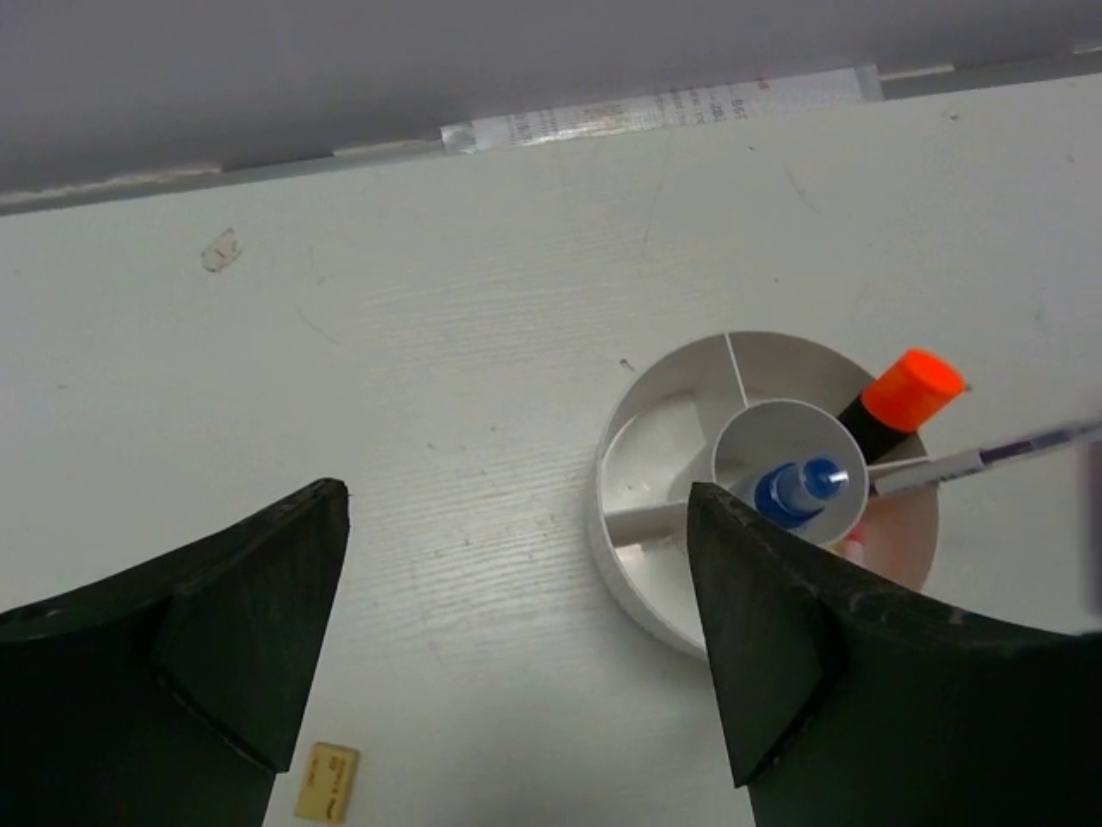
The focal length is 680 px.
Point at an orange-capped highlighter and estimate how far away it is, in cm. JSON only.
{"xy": [920, 383], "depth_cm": 26.4}
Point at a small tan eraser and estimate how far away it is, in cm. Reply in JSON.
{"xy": [331, 767], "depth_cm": 32.7}
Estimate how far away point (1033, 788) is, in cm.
4.9
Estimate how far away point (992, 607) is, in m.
0.36
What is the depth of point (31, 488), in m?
0.38
